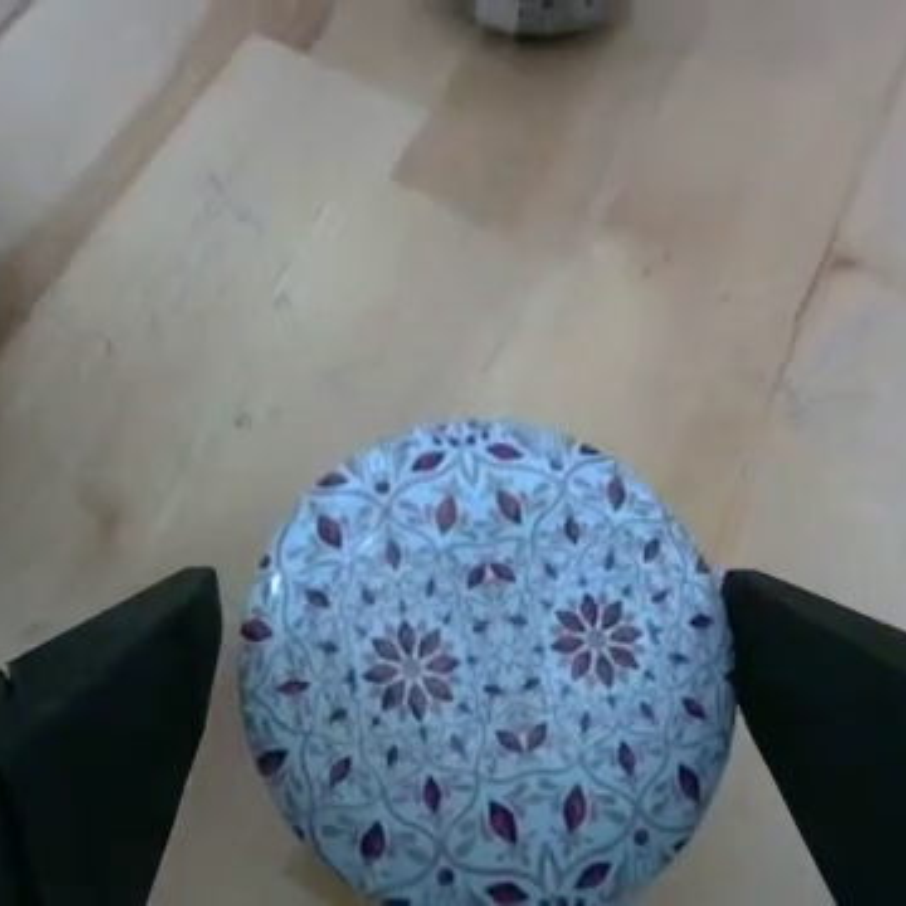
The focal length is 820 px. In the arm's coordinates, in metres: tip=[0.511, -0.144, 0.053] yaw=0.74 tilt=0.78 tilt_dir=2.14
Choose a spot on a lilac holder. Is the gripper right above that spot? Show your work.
Lilac holder: at (486, 660)
Going straight down, the gripper lands at: (474, 601)
Offset right in the image ≈ 0.000 m
Offset up in the image ≈ -0.009 m
Image right, in the arm's axes = (cos(yaw), sin(yaw)) = (cos(0.74), sin(0.74)) = (0.738, 0.674)
Image up, in the arm's axes = (-sin(yaw), cos(yaw)) = (-0.674, 0.738)
Move = offset right * image right + offset up * image up = 0.000 * (0.738, 0.674) + (-0.009) * (-0.674, 0.738) = (0.006, -0.007) m
New position = tip + move = (0.511, -0.144) + (0.006, -0.007) = (0.517, -0.151) m
Length of the move = sqrt(0.006^2 + (-0.007)^2) = 0.009 m
Lined up (within 0.02 m)? 0.009 < 0.02, so yes
